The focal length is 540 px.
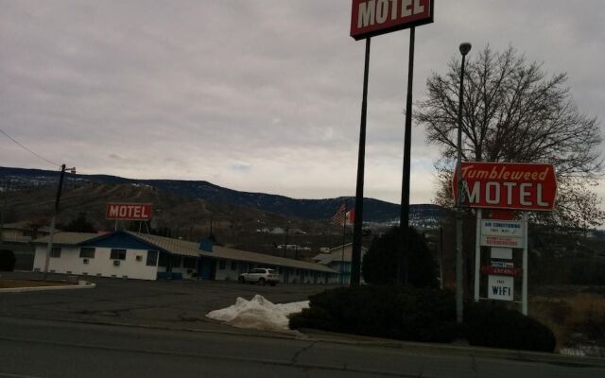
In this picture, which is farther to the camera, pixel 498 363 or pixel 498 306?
pixel 498 306

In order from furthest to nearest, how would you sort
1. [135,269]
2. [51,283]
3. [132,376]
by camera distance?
[135,269], [51,283], [132,376]

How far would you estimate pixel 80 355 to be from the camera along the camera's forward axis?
964cm

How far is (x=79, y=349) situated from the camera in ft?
34.3

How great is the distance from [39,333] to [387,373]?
8.25 m

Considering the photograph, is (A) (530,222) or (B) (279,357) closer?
(B) (279,357)

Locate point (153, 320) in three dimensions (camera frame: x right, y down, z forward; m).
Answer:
(-4.62, 4.10, 16.81)

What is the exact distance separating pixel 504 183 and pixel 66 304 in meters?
16.5

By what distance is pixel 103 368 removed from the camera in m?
8.52

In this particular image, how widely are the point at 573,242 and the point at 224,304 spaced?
2253cm

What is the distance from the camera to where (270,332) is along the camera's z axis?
15.4 m

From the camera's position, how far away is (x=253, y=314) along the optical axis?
16.5 m

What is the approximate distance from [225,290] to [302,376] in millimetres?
28480

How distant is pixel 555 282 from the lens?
127 feet

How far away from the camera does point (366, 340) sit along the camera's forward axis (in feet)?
47.3

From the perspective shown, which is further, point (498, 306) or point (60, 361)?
point (498, 306)

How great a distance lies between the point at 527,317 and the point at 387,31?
12770 millimetres

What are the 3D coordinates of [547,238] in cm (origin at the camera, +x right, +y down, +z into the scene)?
(1545, 313, 3409)

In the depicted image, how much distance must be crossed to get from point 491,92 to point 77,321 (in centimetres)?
3041

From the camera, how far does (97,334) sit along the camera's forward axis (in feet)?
43.7

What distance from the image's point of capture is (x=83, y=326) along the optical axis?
1503 cm

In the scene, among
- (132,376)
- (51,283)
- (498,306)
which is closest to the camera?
(132,376)

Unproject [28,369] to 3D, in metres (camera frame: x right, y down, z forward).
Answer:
(-4.07, 2.69, 8.05)
